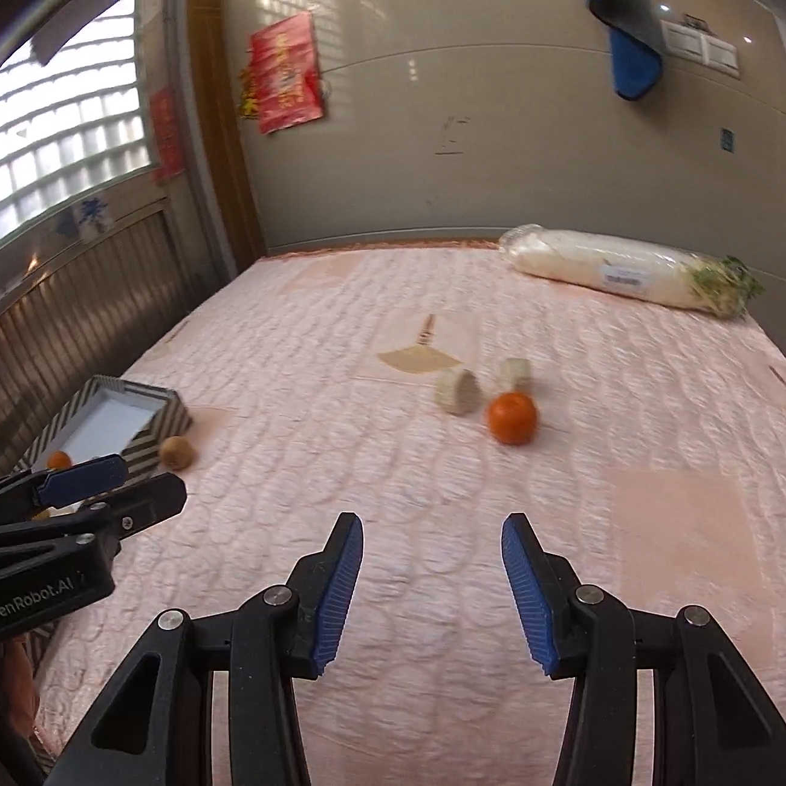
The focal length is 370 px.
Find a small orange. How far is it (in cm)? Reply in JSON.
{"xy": [512, 413], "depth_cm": 22.6}
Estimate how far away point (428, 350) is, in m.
0.330
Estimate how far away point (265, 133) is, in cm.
57.1
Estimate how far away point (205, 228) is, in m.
0.626
